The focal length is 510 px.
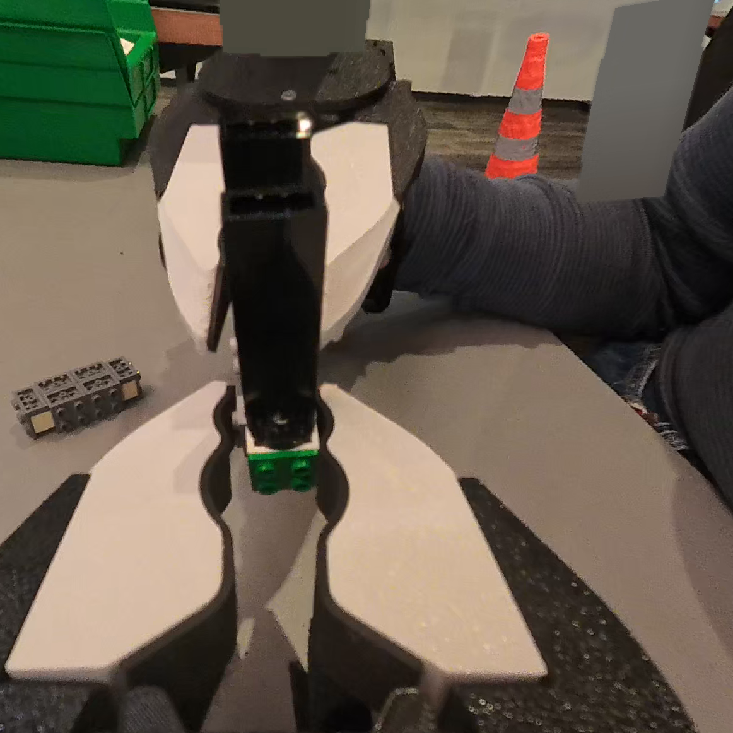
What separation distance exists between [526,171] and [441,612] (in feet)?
5.95

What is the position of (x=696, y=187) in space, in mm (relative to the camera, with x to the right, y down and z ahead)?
(171, -93, 329)

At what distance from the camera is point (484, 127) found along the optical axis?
375.4cm

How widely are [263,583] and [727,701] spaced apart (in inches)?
6.23

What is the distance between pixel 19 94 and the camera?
40.2 centimetres

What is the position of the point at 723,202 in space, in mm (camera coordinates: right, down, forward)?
(180, -82, 321)

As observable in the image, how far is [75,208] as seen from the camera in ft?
1.25

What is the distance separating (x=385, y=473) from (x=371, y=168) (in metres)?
0.11

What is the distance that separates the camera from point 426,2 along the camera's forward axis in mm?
3673

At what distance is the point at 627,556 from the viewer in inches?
8.77

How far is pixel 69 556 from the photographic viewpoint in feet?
0.22

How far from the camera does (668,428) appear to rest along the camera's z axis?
0.30 metres

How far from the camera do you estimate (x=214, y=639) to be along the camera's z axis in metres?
0.07

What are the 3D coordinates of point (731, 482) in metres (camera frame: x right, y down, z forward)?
(0.159, 0.055, 0.259)

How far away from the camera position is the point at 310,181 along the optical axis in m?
0.09
